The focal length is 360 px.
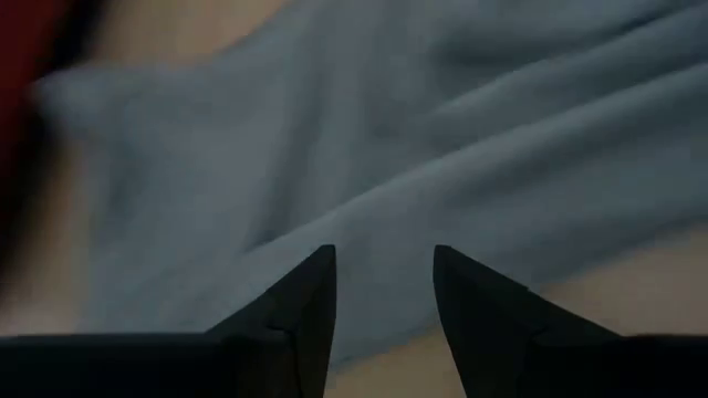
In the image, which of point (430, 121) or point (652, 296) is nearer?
point (652, 296)

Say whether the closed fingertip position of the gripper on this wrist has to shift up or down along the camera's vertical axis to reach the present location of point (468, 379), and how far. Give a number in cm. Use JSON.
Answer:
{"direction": "down", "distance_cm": 2.2}

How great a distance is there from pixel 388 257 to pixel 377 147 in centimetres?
5.5

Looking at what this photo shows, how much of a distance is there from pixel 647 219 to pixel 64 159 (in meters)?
0.394

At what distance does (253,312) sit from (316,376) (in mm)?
24

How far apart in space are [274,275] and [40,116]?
0.840 ft

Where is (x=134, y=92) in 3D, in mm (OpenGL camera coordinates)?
(-179, 89, -286)

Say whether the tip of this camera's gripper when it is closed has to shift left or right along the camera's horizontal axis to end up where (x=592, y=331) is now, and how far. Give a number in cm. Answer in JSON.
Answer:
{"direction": "right", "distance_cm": 2.9}

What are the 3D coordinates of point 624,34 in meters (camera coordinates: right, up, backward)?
(0.106, 0.066, -0.140)

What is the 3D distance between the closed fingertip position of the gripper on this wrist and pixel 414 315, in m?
0.050

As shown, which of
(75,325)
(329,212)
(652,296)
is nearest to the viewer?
(652,296)

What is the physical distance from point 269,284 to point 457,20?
164 mm

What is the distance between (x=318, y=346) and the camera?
77 millimetres

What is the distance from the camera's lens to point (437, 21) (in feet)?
0.600

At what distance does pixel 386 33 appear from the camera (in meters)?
0.195

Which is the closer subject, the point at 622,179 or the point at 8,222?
the point at 622,179

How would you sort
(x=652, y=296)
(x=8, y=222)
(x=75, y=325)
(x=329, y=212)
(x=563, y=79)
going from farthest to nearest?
1. (x=8, y=222)
2. (x=75, y=325)
3. (x=329, y=212)
4. (x=563, y=79)
5. (x=652, y=296)

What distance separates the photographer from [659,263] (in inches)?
4.71

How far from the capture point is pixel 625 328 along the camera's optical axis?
0.119 m

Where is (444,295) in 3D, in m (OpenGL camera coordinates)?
(0.023, -0.025, -0.095)

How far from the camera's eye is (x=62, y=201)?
0.937ft

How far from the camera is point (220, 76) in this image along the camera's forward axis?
9.67 inches

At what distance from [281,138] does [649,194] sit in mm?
172

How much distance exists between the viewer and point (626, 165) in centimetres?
13.1

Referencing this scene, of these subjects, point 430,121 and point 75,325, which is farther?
point 75,325

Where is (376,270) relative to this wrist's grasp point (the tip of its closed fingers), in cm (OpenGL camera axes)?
(-0.1, -1.1, -5.1)

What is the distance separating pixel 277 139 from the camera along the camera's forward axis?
20.8 cm
